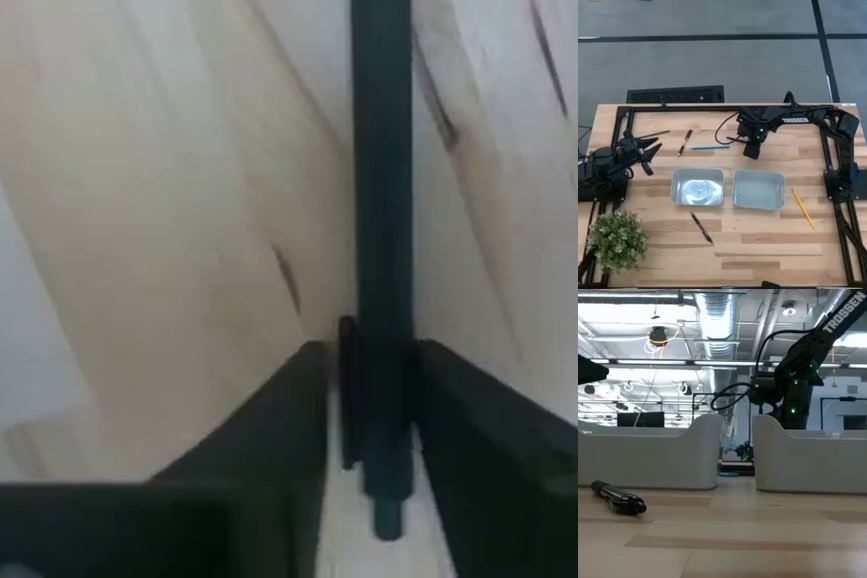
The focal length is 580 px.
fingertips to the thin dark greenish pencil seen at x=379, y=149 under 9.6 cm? yes
